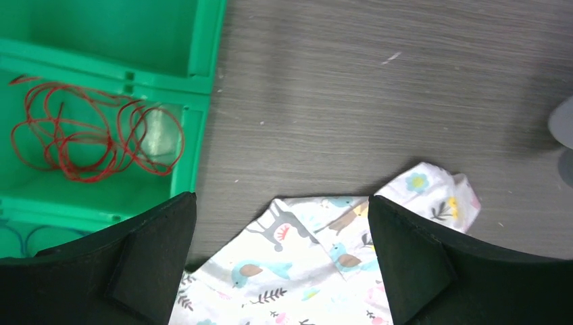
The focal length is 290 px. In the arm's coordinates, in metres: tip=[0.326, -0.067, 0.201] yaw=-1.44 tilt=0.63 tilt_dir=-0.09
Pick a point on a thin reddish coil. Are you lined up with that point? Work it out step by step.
Thin reddish coil: at (124, 152)
Going straight down, the gripper lands at: (257, 137)
Gap right in the image ≈ -0.142 m
Gap up in the image ≈ -0.013 m
Image right, in the arm's axes = (cos(yaw), sin(yaw)) = (cos(-1.44), sin(-1.44)) = (0.130, -0.991)
Image up, in the arm's axes = (-sin(yaw), cos(yaw)) = (0.991, 0.130)
Move = gap right × image right + gap up × image up = -0.142 × (0.130, -0.991) + (-0.013) × (0.991, 0.130) = (-0.031, 0.139) m
Target = tip + move = (0.326, -0.067) + (-0.031, 0.139) = (0.295, 0.072) m
Length of the move = √((-0.031)² + 0.139²) = 0.142 m
Lined up (within 0.02 m)? 0.142 ≥ 0.02, so no
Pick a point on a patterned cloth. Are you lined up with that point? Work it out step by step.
Patterned cloth: at (293, 273)
Going straight down, the gripper lands at: (257, 137)
Gap right in the image ≈ 0.041 m
Gap up in the image ≈ -0.178 m
Image right, in the arm's axes = (cos(yaw), sin(yaw)) = (cos(-1.44), sin(-1.44)) = (0.130, -0.991)
Image up, in the arm's axes = (-sin(yaw), cos(yaw)) = (0.991, 0.130)
Move = gap right × image right + gap up × image up = 0.041 × (0.130, -0.991) + (-0.178) × (0.991, 0.130) = (-0.171, -0.064) m
Target = tip + move = (0.326, -0.067) + (-0.171, -0.064) = (0.155, -0.131) m
Length of the move = √((-0.171)² + (-0.064)²) = 0.183 m
Lined up (within 0.02 m)? 0.183 ≥ 0.02, so no
